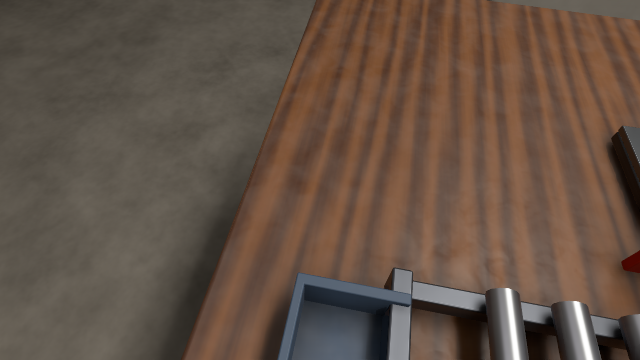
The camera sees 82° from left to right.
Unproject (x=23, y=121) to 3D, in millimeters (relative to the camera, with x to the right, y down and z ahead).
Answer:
(-1395, -275, 1732)

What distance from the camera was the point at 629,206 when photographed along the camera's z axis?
53.7cm

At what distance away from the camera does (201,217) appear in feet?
4.809

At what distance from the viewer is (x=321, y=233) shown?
490 millimetres

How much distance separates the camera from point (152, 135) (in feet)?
5.619

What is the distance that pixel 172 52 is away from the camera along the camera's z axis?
209.0cm

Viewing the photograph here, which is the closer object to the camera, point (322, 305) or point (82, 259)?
point (322, 305)

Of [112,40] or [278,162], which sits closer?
[278,162]

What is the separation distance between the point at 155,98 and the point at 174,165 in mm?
469

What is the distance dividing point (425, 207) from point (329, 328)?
0.220 meters

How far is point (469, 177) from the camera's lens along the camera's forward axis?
0.557 m

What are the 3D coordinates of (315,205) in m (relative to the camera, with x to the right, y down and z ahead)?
(-0.006, 0.036, 0.516)

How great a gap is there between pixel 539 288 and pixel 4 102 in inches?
91.25

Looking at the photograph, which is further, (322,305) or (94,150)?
(94,150)

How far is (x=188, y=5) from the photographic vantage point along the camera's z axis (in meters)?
2.390

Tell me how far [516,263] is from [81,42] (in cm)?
247.2

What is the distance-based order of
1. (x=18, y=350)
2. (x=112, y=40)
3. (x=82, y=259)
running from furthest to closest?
1. (x=112, y=40)
2. (x=82, y=259)
3. (x=18, y=350)

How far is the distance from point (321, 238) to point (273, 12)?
2.243 metres

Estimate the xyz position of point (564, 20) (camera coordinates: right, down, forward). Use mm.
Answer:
(556, -363, 837)

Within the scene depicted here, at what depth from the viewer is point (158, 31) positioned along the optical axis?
2206mm

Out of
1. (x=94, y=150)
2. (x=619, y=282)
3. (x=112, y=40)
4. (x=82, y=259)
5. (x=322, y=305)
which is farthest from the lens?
(x=112, y=40)

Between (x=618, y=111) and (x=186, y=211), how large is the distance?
1372 mm

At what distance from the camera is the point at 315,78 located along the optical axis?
680 millimetres
